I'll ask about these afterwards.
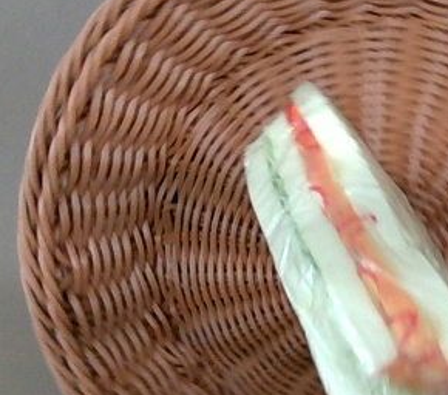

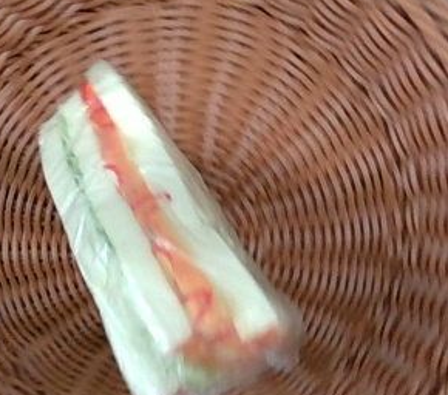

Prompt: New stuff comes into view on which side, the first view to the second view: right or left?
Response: right

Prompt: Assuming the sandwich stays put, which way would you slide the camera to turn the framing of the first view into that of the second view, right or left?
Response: right

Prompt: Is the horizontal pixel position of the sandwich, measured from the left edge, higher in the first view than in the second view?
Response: yes

